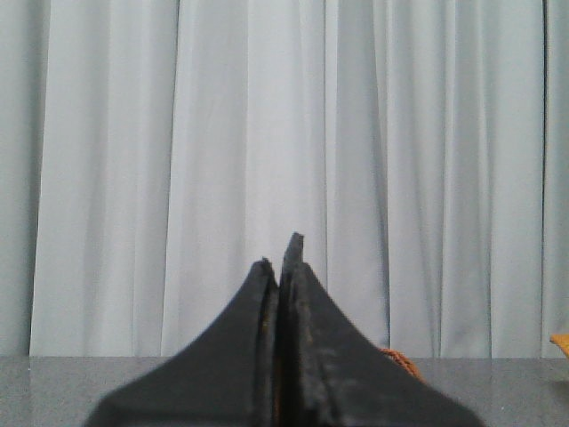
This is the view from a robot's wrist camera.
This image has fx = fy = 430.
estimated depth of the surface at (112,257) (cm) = 84.1
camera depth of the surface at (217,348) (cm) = 7.4
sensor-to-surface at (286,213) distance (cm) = 82.7
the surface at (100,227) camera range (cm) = 84.7
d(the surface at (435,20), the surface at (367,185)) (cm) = 32.7
